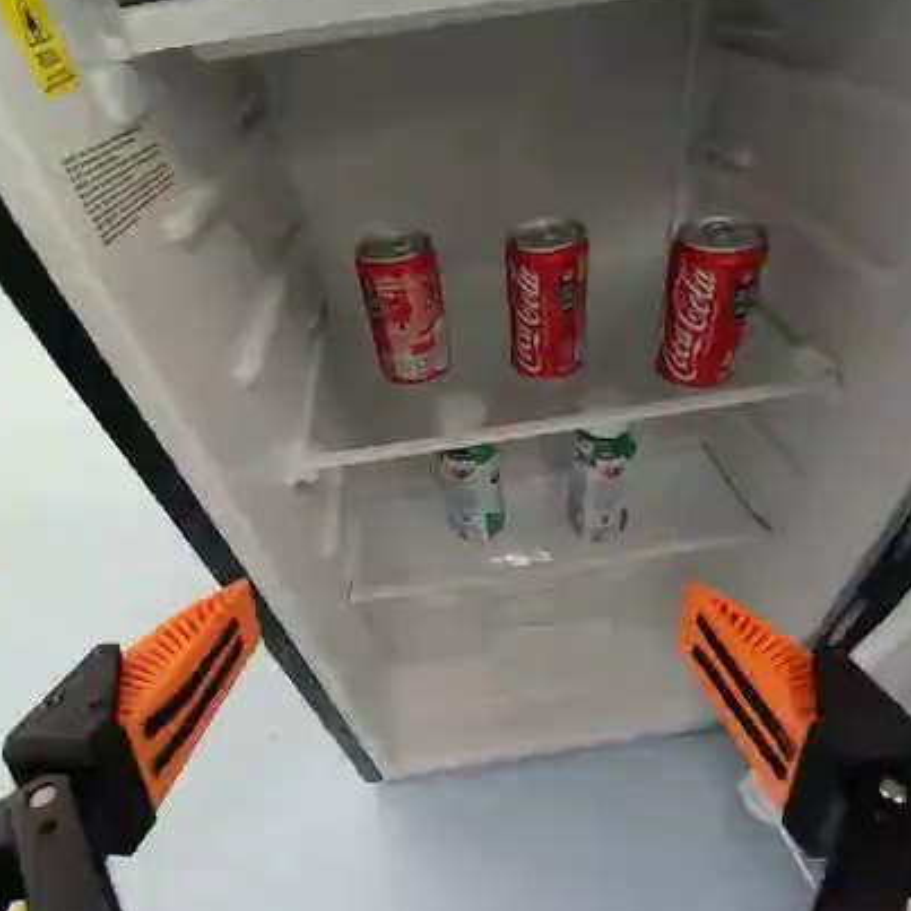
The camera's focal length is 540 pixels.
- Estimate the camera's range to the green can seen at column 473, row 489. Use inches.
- Along the camera's viewing axis, the green can seen at column 473, row 489 is 19.3 inches out.
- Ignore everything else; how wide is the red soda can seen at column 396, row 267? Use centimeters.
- The width across the red soda can seen at column 396, row 267 works out to 5.3 centimeters.
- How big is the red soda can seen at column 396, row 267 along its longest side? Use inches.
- Based on the photo, the length of the red soda can seen at column 396, row 267 is estimated at 4.2 inches.
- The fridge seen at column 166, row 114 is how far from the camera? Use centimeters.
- The camera sees the fridge seen at column 166, row 114 at a depth of 27.4 centimeters.
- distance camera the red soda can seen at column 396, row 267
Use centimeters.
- The red soda can seen at column 396, row 267 is at a depth of 36.8 centimeters.
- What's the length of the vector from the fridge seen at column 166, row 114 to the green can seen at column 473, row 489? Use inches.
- The distance from the fridge seen at column 166, row 114 to the green can seen at column 473, row 489 is 13.2 inches.
